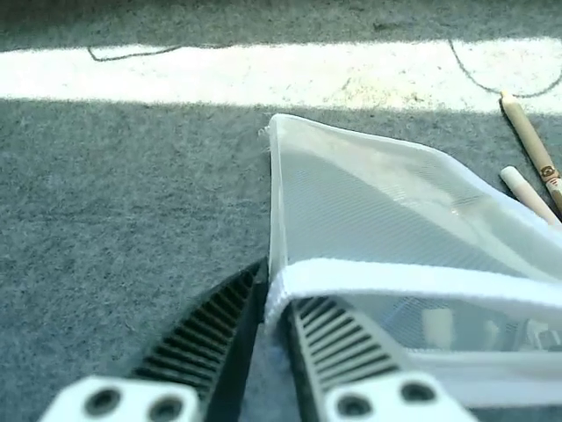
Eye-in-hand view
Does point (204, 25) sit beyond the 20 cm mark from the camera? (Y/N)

Y

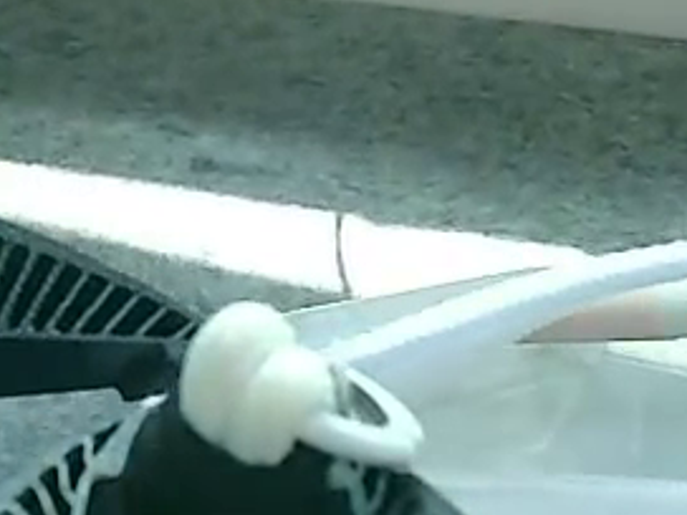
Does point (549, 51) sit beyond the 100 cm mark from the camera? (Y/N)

N

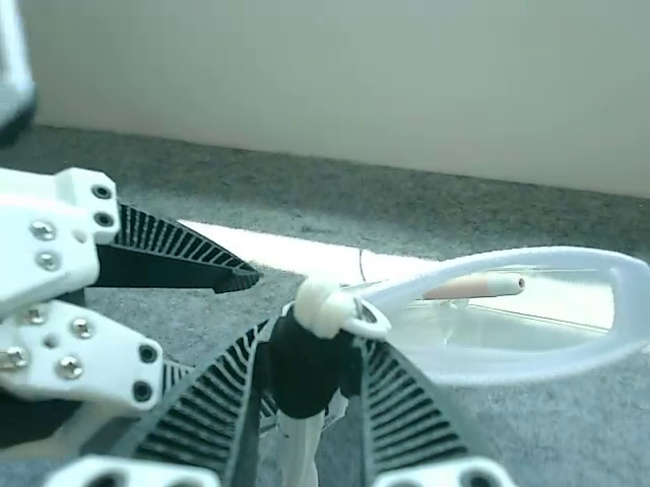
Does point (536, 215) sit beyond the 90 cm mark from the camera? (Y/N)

N

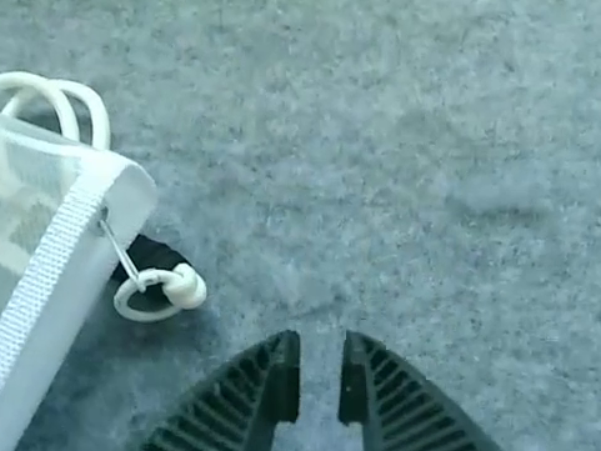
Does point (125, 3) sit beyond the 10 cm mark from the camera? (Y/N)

Y

